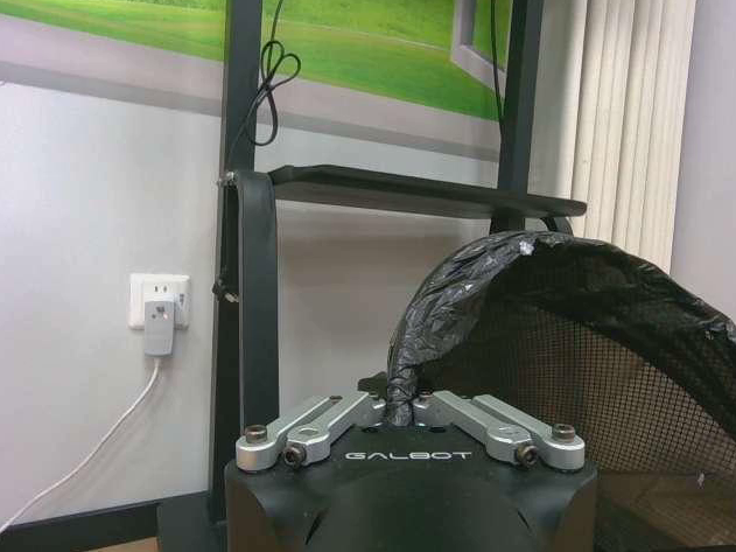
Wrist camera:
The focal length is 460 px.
Query: depth from camera for the liner located at (x=402, y=397)
A rough figure will do. Write numbers in words.
Result: Eighteen centimetres
Query: Say the depth of the wall socket located at (x=160, y=288). A rough figure will do. Write numbers in words.
Result: Seventy-one centimetres
Query: Estimate how far from the lens the spot at pixel (x=308, y=181) is. A rough figure will do. Write numbers in words.
Result: Fifty centimetres
Query: How far is the wall socket located at (x=160, y=288) located from the liner located at (x=402, y=397)? A rough figure will do. Write numbers in words.
Result: Sixty-three centimetres
